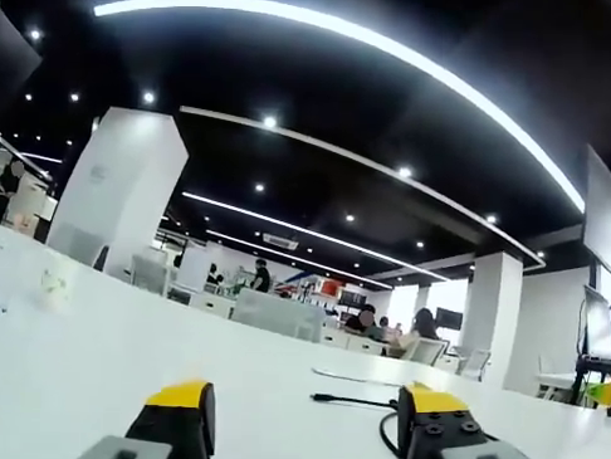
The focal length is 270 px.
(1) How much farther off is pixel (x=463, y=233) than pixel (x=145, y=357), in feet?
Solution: 12.7 feet.
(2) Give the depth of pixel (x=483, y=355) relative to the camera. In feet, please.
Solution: 8.6 feet.
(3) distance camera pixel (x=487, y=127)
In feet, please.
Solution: 6.9 feet.
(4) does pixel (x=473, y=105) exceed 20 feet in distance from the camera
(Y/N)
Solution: N.
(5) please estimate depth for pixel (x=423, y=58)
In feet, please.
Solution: 4.6 feet.
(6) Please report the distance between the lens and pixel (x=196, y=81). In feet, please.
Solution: 8.6 feet.
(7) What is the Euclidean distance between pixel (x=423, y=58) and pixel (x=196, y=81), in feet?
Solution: 8.1 feet.
